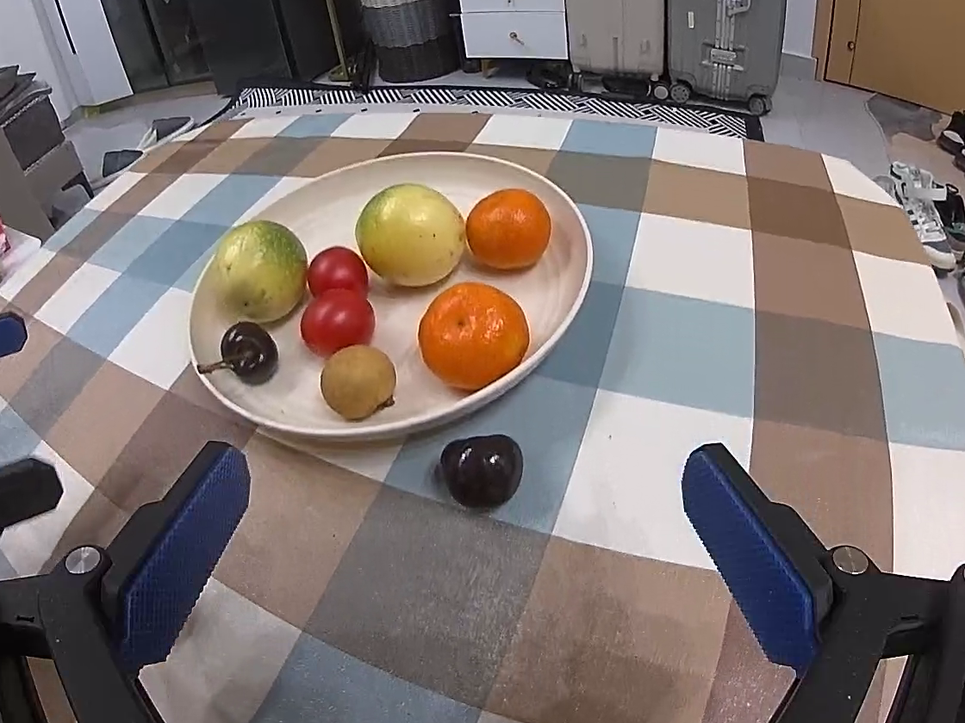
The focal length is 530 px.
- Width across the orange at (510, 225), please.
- Around 3.9 cm across.
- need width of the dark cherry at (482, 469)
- That'd be about 2.7 cm.
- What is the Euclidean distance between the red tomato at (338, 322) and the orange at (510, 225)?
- 8.8 cm
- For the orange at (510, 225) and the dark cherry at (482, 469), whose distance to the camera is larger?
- That would be the orange.
